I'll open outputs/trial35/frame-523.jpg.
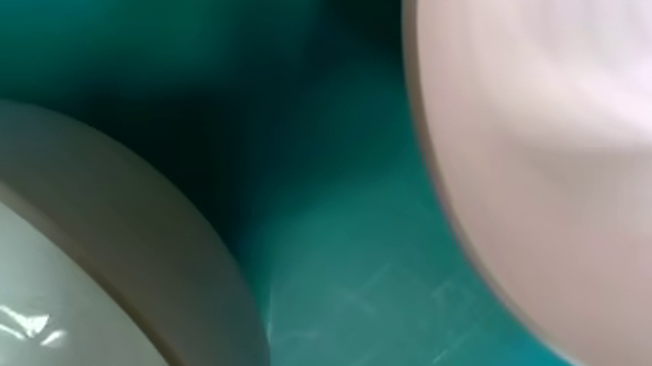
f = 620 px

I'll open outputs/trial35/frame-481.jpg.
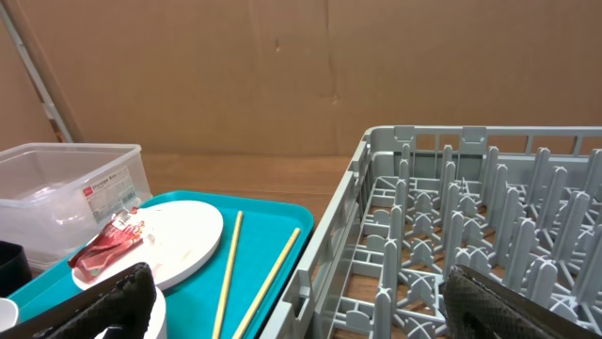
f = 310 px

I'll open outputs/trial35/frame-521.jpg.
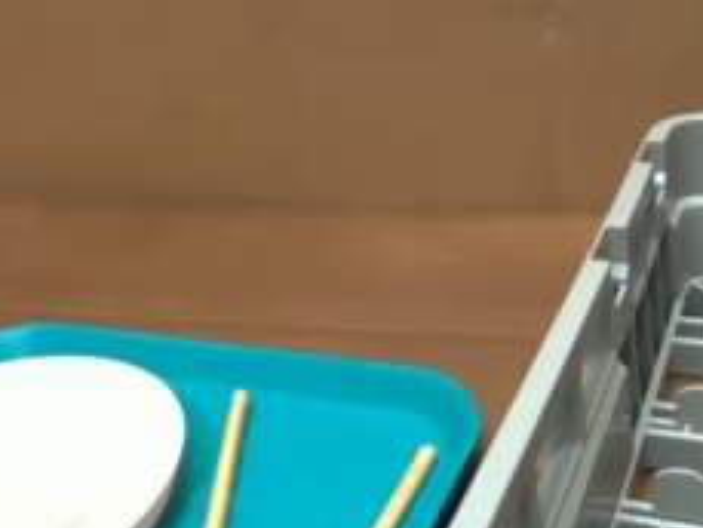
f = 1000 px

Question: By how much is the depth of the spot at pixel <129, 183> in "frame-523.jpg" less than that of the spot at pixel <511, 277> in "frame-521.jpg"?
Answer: 46.5 cm

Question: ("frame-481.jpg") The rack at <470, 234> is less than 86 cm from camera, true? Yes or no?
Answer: yes

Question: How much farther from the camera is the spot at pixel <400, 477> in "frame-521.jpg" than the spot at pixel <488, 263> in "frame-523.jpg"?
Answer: 32.9 cm

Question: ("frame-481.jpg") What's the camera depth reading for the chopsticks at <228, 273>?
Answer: 35.3 cm

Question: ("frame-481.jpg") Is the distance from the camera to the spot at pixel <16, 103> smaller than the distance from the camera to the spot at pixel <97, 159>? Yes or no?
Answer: no

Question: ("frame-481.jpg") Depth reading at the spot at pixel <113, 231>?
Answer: 42.0 cm

